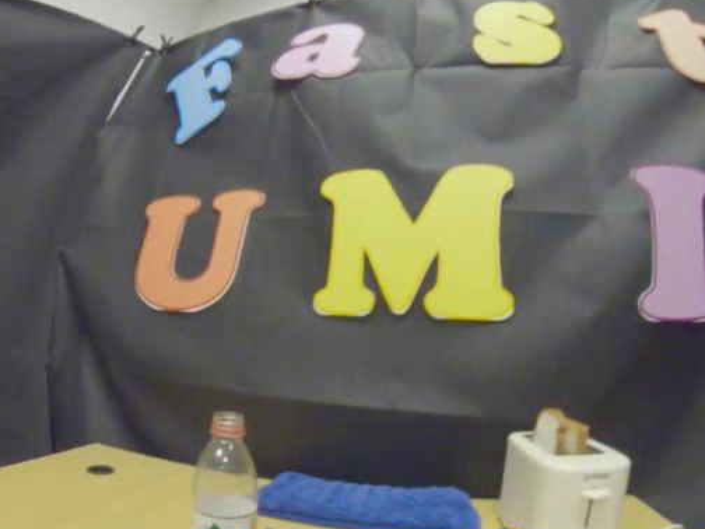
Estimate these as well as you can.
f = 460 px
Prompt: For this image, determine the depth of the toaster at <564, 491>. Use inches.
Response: 16.0 in

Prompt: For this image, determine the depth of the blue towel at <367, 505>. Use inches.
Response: 23.5 in

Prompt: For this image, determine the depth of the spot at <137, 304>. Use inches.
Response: 36.8 in

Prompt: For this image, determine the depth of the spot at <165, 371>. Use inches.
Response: 33.9 in

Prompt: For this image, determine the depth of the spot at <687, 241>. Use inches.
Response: 22.8 in

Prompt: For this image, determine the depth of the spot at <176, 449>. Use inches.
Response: 32.7 in

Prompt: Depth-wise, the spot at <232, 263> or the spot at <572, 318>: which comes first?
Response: the spot at <572, 318>

